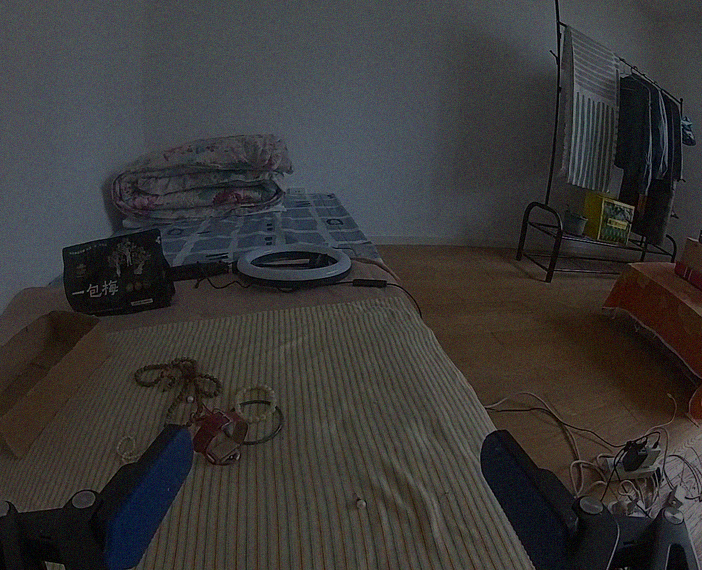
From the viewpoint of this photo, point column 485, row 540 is 0.24 metres away.
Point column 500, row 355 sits 1.06 metres from the camera.
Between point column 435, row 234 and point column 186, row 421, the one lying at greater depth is point column 435, row 234.
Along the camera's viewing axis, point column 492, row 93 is 1.72 metres out.
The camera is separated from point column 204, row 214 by 1.29 metres.
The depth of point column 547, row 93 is 1.74 metres.
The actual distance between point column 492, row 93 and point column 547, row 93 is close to 0.44 metres.
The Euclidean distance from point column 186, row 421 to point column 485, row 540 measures 0.34 metres.
